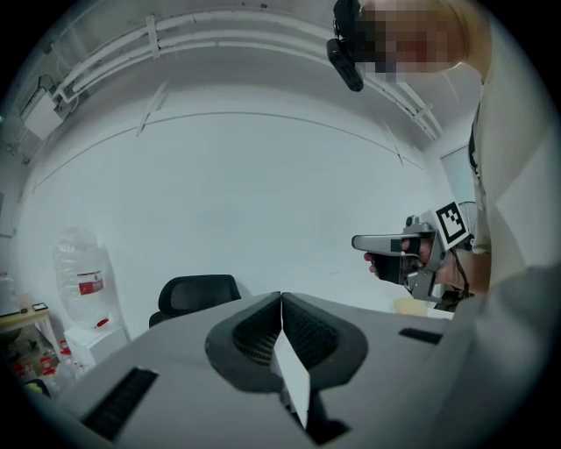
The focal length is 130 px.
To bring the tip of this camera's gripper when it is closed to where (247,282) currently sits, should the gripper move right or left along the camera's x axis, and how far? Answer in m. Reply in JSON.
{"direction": "left", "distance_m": 0.172}

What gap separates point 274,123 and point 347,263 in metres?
1.07

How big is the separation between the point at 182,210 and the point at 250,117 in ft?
2.51

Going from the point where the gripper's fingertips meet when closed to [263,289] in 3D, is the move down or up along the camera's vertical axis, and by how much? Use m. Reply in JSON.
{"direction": "down", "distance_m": 0.269}

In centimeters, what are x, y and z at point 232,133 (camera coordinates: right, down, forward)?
(-30.6, -58.6, 71.5)

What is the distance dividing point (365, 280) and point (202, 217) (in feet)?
3.50

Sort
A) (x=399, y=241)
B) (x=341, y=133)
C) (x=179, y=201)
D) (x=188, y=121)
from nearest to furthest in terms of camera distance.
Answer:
(x=399, y=241), (x=179, y=201), (x=188, y=121), (x=341, y=133)

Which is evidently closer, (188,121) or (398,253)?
(398,253)

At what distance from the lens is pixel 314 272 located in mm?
698

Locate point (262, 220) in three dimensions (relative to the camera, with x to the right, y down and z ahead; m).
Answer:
(-0.095, -0.027, 0.676)

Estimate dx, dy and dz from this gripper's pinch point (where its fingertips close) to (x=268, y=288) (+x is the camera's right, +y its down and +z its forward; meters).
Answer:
(-0.070, 0.267, 0.522)

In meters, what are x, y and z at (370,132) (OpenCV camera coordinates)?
(0.971, -1.013, 1.104)

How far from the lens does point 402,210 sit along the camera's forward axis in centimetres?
100.4

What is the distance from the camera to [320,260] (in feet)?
2.35

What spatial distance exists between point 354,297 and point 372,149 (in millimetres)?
1316

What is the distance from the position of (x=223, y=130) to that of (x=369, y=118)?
5.587 ft

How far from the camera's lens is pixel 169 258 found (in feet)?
1.75

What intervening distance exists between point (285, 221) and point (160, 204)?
2.238 ft

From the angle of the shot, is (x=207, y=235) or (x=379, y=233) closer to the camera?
(x=207, y=235)

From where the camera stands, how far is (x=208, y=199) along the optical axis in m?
0.62

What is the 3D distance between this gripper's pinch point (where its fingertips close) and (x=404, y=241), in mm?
178

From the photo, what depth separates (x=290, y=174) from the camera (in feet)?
2.49

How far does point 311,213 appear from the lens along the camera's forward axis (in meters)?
0.75

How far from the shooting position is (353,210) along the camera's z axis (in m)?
0.83

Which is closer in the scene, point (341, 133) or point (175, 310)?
point (175, 310)

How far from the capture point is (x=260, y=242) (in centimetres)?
65.7

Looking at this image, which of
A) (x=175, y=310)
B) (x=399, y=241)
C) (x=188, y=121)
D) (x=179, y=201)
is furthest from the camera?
(x=188, y=121)
